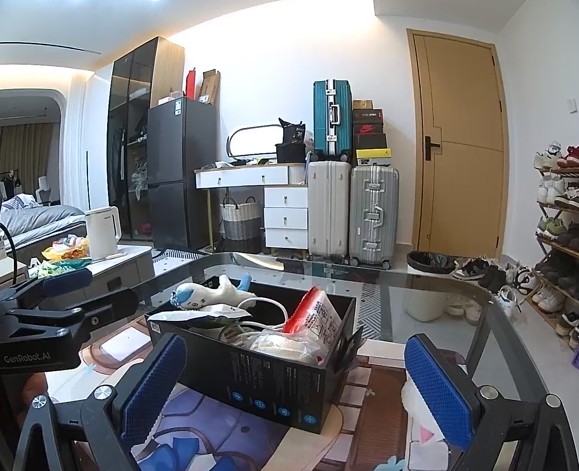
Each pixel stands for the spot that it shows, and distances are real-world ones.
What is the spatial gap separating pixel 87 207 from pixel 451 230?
417.3 centimetres

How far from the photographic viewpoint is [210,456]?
0.14m

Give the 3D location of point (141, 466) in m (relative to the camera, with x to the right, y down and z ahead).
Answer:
(-0.115, 0.168, 0.119)

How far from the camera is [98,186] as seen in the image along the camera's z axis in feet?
8.72

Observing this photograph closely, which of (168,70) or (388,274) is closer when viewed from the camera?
(388,274)

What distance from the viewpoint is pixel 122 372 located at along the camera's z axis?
0.739ft

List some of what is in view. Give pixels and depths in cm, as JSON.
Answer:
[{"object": "rigid black box", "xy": [278, 378], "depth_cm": 16.9}, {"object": "red-and-white packet", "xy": [314, 313], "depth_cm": 20.8}]

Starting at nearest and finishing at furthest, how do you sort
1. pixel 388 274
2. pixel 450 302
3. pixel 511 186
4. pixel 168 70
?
pixel 450 302
pixel 388 274
pixel 511 186
pixel 168 70

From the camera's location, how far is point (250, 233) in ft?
7.25

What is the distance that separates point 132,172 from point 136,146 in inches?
11.35

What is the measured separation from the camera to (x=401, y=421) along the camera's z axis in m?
0.17

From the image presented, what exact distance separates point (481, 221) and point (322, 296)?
2440 millimetres

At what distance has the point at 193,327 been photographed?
8.43 inches

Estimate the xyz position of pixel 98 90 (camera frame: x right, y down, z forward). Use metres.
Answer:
(-2.482, -1.973, 2.437)

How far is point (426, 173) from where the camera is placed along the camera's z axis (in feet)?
6.73

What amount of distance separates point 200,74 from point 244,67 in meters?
0.54

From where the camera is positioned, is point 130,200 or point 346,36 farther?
point 130,200

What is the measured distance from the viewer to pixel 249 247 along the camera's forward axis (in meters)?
2.21
